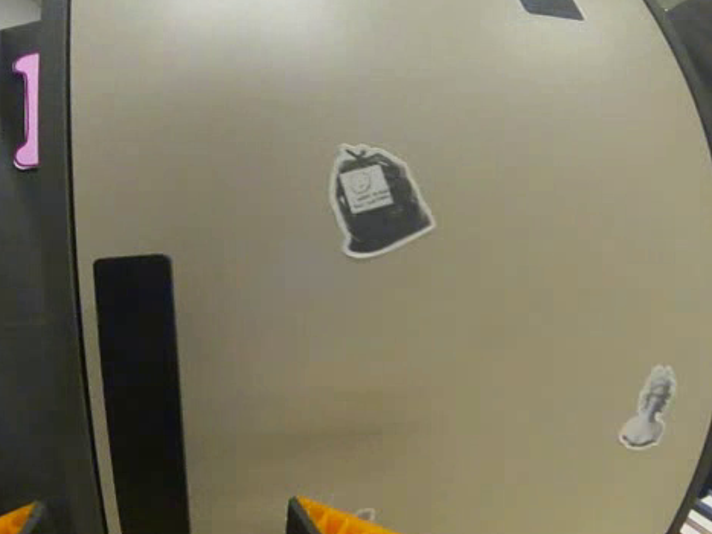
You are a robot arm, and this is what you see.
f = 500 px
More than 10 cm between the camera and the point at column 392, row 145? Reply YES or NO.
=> YES
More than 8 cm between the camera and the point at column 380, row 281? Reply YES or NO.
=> YES
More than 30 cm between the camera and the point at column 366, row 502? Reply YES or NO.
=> NO
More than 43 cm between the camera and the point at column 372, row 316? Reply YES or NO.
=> NO
